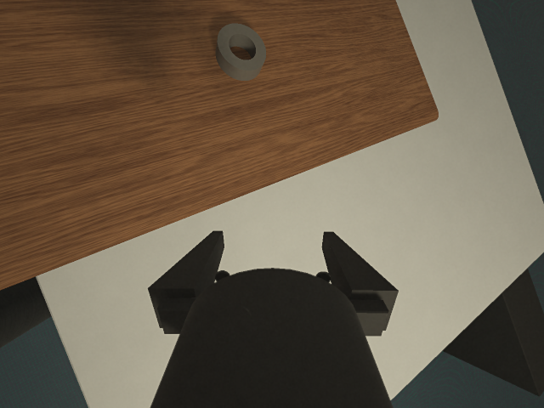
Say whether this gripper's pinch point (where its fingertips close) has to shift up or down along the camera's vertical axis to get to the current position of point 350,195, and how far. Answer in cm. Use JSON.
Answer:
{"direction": "up", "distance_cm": 3.3}

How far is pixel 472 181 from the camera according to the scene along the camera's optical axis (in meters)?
0.41

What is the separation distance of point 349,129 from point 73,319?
37.6cm

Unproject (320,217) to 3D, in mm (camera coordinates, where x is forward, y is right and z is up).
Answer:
(293, 64, -17)

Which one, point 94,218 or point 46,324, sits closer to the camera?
point 94,218

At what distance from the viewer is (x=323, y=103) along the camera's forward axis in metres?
0.31

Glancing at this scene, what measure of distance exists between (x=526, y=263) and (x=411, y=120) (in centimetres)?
38.0

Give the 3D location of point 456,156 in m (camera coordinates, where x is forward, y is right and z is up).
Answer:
(0.405, 0.332, 0.085)

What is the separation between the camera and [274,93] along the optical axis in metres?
0.29

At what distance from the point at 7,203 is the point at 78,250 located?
0.215 feet

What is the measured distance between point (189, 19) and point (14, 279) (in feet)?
1.01

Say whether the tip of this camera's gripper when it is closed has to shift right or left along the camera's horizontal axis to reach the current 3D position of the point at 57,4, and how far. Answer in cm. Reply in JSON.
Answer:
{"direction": "left", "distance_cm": 20.8}

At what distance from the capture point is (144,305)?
214 millimetres

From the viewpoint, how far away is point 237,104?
0.27 m

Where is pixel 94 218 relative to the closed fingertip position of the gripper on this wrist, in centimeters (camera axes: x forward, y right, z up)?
(7.1, -16.5, 0.8)

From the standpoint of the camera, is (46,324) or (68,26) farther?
(46,324)

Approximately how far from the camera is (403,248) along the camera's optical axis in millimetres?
336

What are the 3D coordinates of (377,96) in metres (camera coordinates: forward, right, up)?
(0.353, 0.166, 0.169)

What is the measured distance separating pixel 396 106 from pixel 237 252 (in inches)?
13.43

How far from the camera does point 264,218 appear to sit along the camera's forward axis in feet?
0.87

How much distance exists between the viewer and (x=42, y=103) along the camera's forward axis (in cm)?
20.4

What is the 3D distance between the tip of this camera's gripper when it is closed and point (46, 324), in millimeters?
1106

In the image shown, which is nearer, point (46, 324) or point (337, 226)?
point (337, 226)

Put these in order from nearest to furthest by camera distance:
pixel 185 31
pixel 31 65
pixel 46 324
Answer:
pixel 31 65, pixel 185 31, pixel 46 324

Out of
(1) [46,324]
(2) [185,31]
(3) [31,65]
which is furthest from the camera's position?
(1) [46,324]

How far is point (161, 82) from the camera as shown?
0.793 feet

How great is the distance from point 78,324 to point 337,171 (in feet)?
1.05
